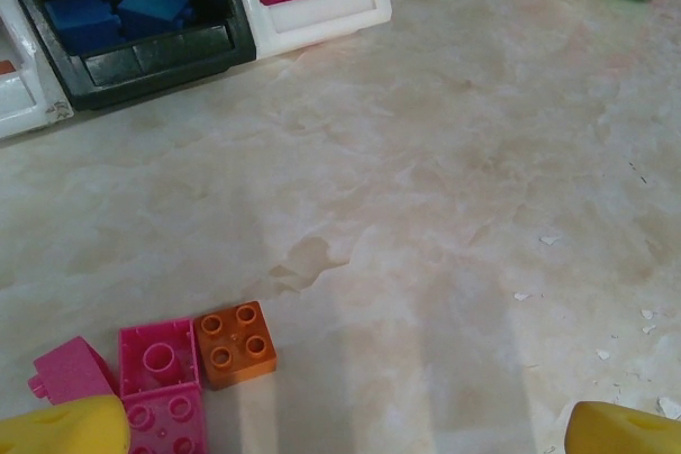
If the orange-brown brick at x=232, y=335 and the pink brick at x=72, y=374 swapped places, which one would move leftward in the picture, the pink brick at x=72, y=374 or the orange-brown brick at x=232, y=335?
The orange-brown brick
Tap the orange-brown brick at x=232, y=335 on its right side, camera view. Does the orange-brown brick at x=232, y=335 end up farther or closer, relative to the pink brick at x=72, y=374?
Closer
